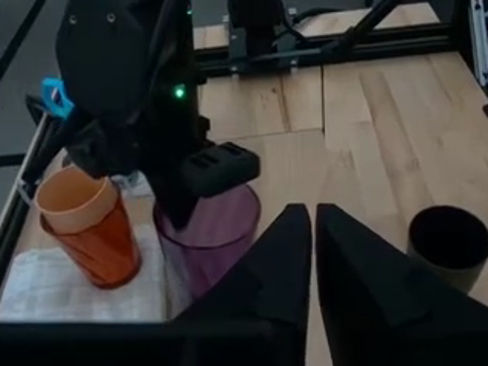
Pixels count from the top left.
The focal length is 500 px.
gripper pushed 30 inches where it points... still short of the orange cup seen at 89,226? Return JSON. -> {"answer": false}
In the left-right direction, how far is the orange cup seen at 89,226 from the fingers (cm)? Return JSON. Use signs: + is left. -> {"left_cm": 20.2}
